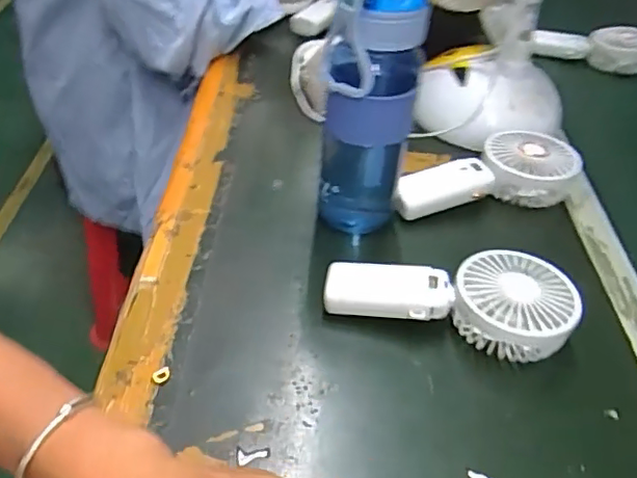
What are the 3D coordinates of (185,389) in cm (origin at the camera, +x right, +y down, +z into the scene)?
(-9.5, 10.7, 41.3)

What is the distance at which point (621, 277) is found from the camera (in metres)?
0.560

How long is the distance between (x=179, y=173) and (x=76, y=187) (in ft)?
1.666

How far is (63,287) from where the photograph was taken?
140.7cm

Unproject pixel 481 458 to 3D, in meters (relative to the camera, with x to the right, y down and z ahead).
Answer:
(0.106, 0.144, 0.389)

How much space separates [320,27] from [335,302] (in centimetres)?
54.8

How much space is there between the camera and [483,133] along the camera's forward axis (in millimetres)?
656

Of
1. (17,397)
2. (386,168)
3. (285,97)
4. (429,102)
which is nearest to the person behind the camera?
(17,397)

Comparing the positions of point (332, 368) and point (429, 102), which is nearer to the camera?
point (332, 368)

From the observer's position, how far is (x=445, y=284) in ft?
1.521

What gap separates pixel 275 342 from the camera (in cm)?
45.8

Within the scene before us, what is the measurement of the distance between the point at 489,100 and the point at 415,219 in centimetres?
16.9

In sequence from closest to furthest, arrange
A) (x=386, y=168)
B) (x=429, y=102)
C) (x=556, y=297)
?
(x=556, y=297), (x=386, y=168), (x=429, y=102)

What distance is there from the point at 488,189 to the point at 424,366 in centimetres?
21.2

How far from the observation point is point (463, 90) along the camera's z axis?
67.1 cm

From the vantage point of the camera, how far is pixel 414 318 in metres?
0.454

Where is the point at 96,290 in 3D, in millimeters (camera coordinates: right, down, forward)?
(-538, 124, 1396)

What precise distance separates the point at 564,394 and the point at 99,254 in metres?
1.177

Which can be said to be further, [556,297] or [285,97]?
[285,97]

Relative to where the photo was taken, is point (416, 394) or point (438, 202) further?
point (438, 202)

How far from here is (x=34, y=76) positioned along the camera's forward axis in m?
0.925

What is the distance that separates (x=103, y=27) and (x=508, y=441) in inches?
28.72

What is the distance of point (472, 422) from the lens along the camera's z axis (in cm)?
41.0
